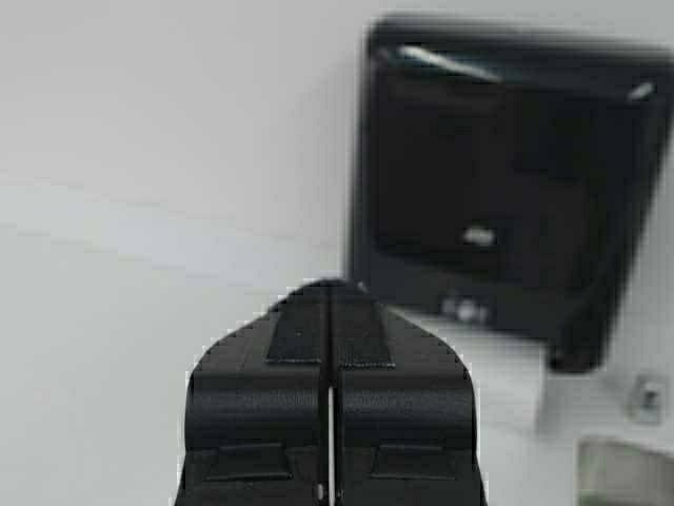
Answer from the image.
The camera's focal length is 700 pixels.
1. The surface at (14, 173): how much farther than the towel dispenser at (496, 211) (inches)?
16.6 inches
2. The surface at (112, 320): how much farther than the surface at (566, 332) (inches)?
7.8 inches
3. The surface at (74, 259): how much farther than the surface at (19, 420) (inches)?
12.0 inches
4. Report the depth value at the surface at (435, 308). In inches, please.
28.5 inches
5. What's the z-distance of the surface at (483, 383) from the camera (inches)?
28.0 inches
